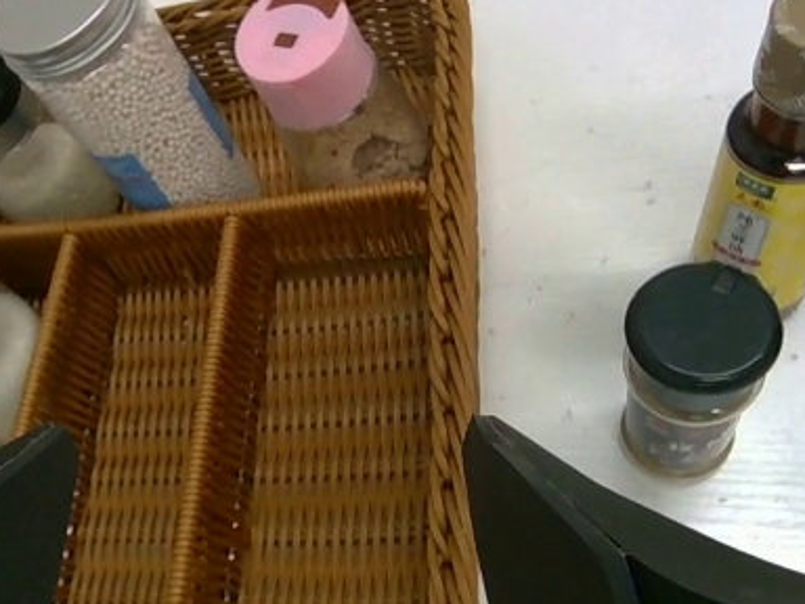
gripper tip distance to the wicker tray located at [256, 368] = 22.0 cm
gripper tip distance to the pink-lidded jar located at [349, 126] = 21.4 cm
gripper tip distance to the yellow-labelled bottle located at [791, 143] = 18.7 cm
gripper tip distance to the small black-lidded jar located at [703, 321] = 14.6 cm
